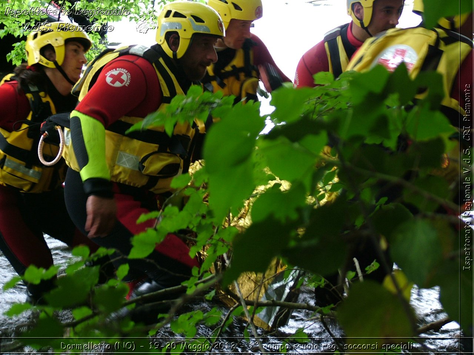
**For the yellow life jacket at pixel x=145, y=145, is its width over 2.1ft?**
nope

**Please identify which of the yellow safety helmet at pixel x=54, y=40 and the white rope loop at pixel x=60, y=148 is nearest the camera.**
the white rope loop

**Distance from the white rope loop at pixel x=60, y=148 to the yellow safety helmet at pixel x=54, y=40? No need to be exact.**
3ft

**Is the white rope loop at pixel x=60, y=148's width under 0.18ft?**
nope

